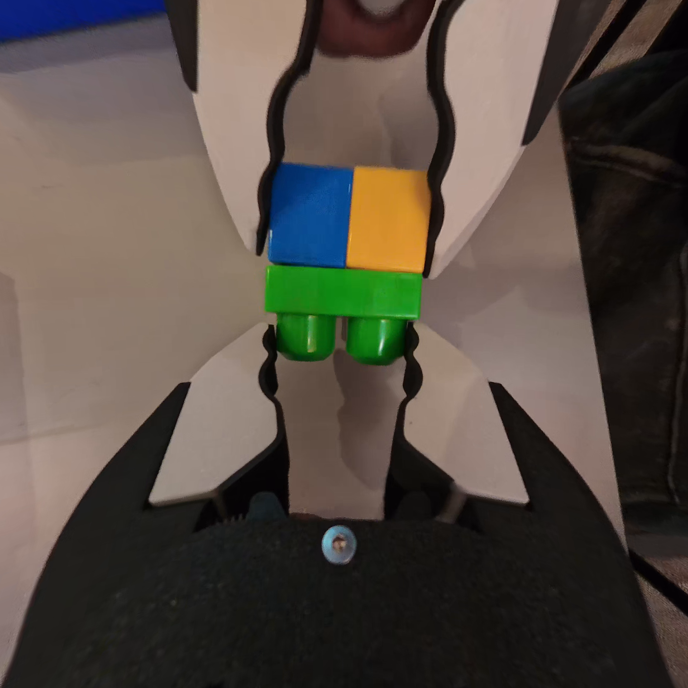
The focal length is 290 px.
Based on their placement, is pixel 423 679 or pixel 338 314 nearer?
pixel 423 679

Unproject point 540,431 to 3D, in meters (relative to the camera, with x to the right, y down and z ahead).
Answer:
(0.050, 0.022, 0.074)

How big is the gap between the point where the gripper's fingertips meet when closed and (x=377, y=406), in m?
0.079

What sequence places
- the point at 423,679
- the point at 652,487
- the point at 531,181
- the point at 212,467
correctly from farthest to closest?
the point at 652,487, the point at 531,181, the point at 212,467, the point at 423,679

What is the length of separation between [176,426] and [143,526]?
24 mm

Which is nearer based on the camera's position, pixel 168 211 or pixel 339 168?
pixel 339 168

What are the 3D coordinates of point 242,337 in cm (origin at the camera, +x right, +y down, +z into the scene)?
(-3.9, -0.2, 11.1)

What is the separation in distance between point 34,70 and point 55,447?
305 mm

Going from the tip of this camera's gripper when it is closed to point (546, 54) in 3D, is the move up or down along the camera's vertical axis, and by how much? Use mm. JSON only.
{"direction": "up", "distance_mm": 66}

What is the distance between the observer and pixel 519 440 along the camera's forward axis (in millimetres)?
71

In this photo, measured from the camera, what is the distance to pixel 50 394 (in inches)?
9.06

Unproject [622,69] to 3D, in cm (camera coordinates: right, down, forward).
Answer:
(26.2, -25.8, 27.1)

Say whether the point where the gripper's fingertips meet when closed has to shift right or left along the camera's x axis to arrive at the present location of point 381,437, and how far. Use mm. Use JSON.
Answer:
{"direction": "right", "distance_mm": 27}

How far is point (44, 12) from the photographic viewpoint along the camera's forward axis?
214mm

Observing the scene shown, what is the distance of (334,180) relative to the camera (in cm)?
11.2

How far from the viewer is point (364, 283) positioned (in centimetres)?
11.4

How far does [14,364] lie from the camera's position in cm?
23.5

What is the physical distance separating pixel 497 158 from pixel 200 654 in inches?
5.20

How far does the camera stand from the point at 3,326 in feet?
0.775

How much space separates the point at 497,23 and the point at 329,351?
0.109 metres

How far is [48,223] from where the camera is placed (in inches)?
9.11

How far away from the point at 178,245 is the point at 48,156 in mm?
138

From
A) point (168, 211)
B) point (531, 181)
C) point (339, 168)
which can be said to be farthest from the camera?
point (168, 211)

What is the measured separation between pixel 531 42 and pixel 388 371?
0.514 feet

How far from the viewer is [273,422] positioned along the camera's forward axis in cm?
7.6

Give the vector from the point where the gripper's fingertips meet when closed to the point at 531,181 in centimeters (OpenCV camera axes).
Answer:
(12.1, -9.4, 4.2)
